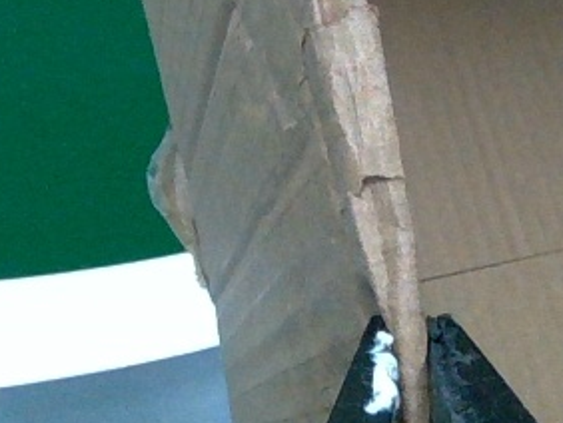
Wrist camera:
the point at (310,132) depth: 0.111 m
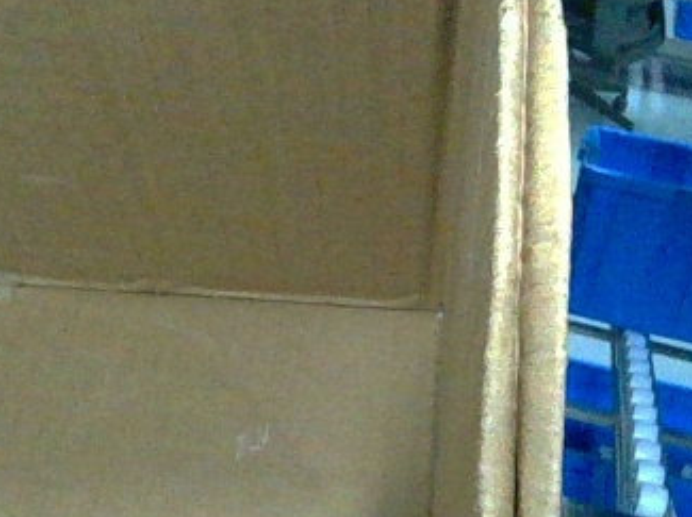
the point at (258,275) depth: 0.296 m
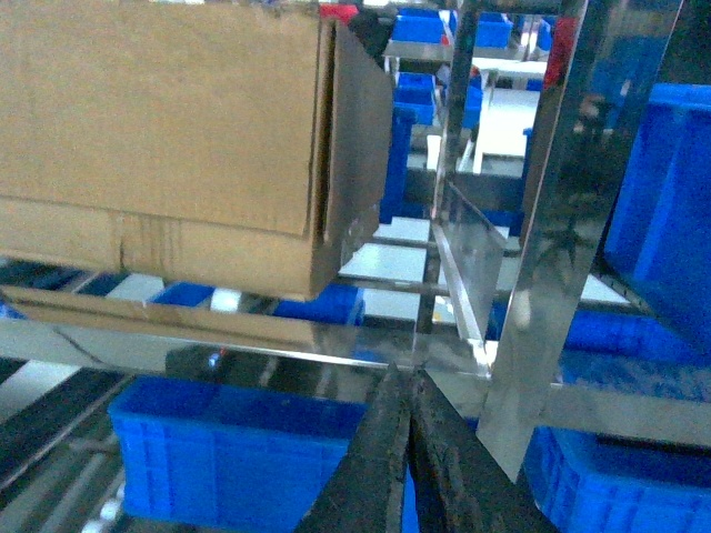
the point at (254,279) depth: 0.342 m
